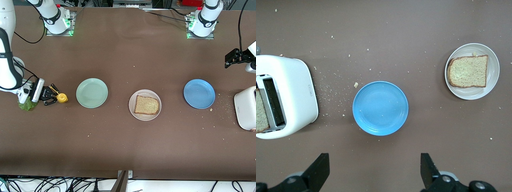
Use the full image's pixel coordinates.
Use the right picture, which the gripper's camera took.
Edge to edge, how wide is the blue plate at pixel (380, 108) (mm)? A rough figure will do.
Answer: About 200 mm.
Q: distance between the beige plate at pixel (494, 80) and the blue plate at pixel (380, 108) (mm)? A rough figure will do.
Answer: About 423 mm.
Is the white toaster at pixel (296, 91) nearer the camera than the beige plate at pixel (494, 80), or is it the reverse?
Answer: The white toaster.
